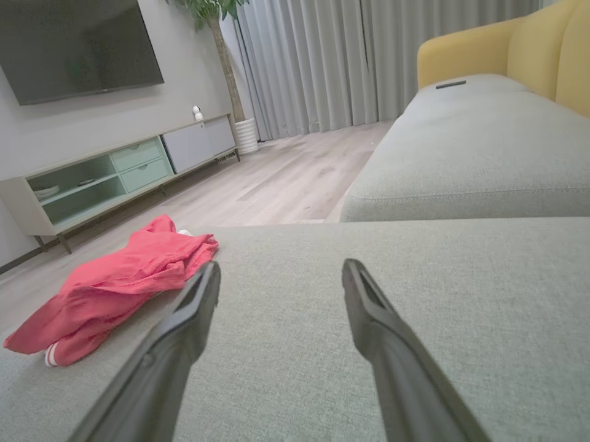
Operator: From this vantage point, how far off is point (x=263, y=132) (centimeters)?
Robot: 431.4 centimeters
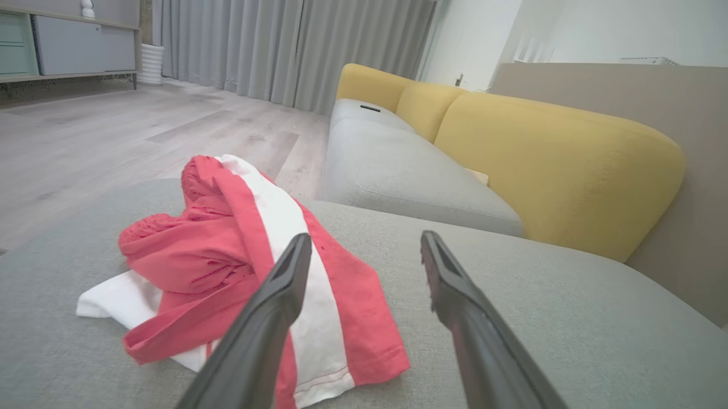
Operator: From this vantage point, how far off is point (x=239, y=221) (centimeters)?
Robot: 20.4 centimeters
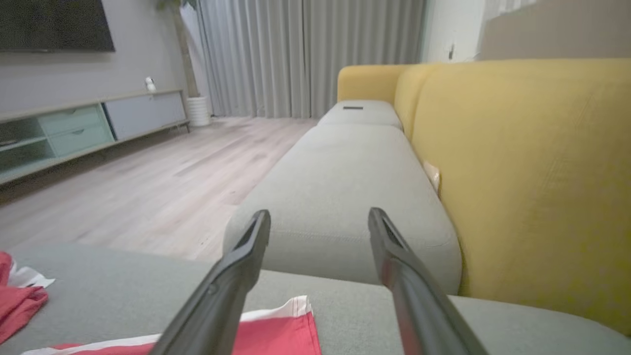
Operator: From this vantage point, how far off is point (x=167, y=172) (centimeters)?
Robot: 178.5 centimeters
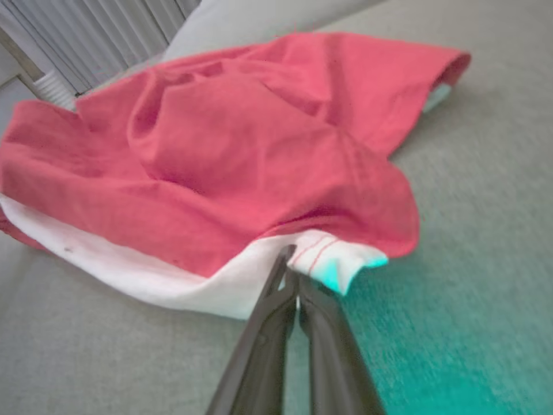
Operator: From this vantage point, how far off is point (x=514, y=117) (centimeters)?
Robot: 12.7 centimeters
